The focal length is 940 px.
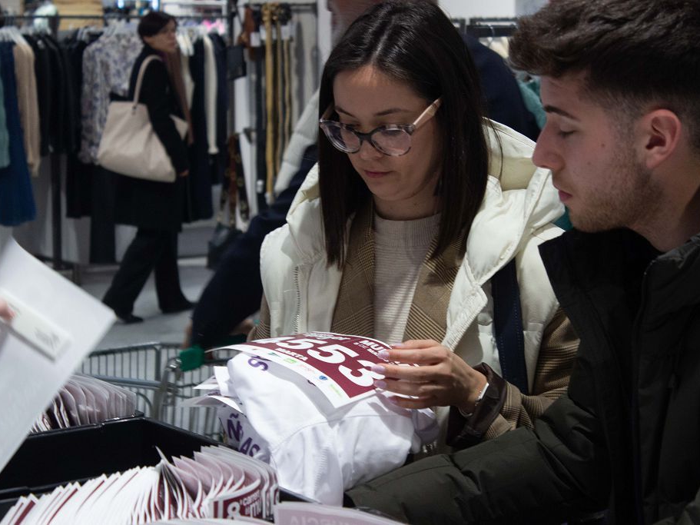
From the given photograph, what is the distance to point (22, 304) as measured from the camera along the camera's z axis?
1.16 meters

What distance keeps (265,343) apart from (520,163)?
688 mm

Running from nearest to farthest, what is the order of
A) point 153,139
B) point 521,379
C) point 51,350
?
1. point 51,350
2. point 521,379
3. point 153,139

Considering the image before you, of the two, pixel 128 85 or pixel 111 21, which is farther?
pixel 111 21

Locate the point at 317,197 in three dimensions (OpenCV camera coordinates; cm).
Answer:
(-7, -14, 208)

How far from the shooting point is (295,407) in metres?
1.43

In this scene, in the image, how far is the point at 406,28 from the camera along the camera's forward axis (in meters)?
1.84

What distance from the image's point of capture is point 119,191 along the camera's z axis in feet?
21.7

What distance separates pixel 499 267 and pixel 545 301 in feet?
0.34

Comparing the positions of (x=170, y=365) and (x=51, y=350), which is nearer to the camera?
(x=51, y=350)

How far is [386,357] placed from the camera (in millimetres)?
1553

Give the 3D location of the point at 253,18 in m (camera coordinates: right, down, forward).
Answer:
(-0.70, -1.76, 6.83)

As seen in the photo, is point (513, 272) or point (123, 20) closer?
point (513, 272)

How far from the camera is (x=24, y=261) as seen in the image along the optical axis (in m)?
1.19

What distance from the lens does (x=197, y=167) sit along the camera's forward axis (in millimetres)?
7143

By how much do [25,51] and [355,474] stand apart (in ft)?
20.6

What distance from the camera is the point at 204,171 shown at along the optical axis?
7.18 meters

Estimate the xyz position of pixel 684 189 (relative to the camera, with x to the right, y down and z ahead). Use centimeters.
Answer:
(50, -11, 140)

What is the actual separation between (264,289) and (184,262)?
7.12 metres

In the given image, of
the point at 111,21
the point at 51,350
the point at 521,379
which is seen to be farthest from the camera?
the point at 111,21

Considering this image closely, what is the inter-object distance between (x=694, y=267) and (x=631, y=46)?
329mm

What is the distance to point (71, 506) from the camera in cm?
117

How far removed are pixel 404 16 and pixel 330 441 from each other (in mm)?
885
